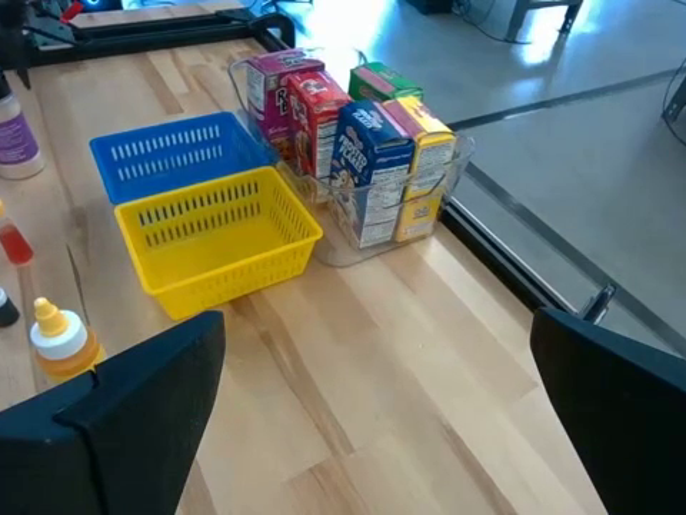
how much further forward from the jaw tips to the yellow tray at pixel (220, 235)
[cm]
35.0 cm
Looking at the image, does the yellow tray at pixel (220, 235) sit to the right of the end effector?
No
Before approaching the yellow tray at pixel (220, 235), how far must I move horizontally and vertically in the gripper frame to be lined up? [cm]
Left: 13.6 cm and down: 8.8 cm
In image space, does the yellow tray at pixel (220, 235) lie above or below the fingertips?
Above
